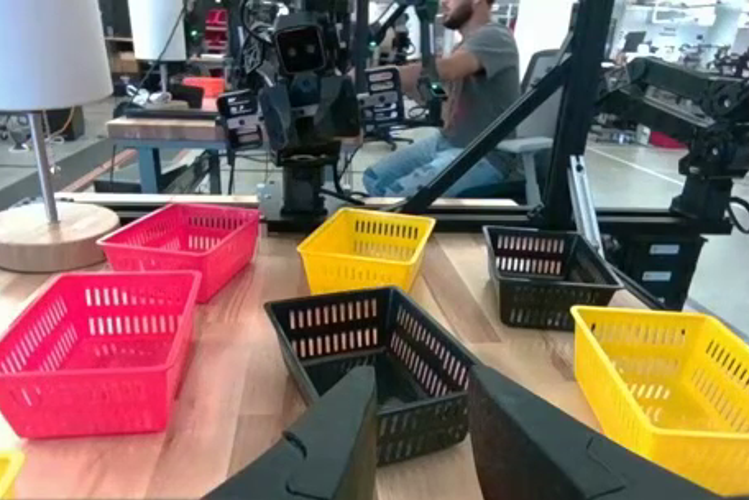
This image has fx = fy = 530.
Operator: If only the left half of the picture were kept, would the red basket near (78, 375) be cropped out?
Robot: no
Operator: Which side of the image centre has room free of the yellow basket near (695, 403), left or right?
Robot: left
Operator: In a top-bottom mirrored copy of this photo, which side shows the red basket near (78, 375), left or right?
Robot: left
